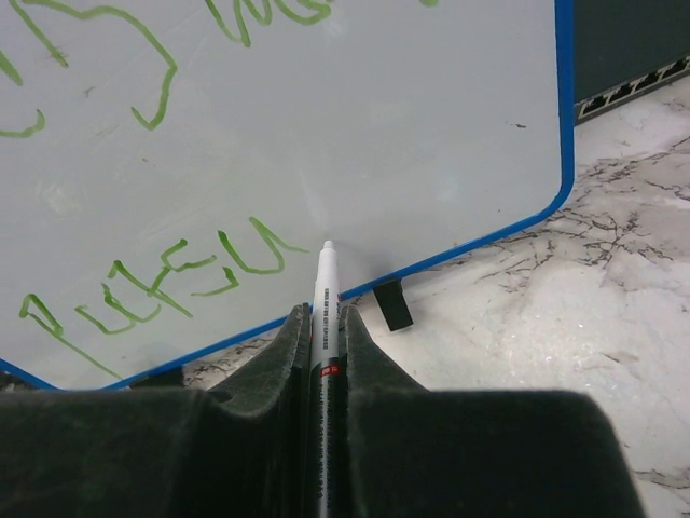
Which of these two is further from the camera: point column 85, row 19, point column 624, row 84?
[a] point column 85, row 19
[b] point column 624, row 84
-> b
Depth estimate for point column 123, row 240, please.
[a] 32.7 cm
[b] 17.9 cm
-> b
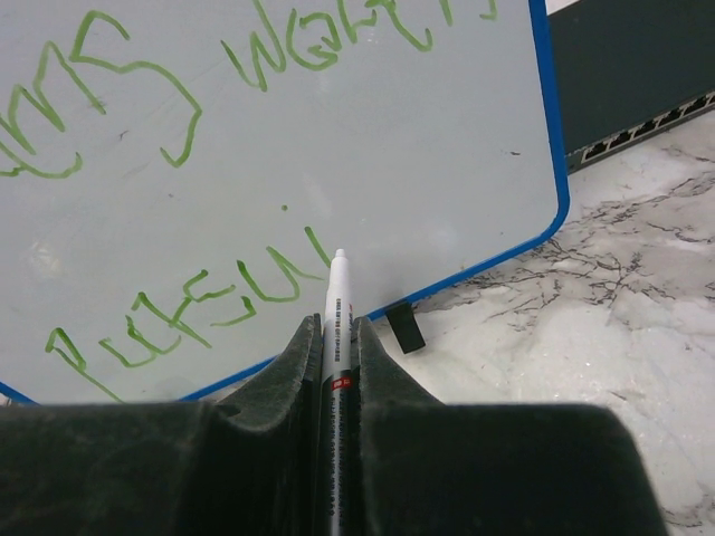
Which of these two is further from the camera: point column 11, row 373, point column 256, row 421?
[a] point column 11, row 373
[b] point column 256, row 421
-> a
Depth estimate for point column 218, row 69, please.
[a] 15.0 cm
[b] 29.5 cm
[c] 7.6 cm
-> a
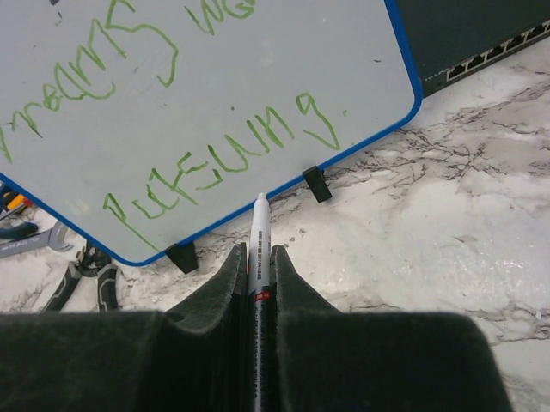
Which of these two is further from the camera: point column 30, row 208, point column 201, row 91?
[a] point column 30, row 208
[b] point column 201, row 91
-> a
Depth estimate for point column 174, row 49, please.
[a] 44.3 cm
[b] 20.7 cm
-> b
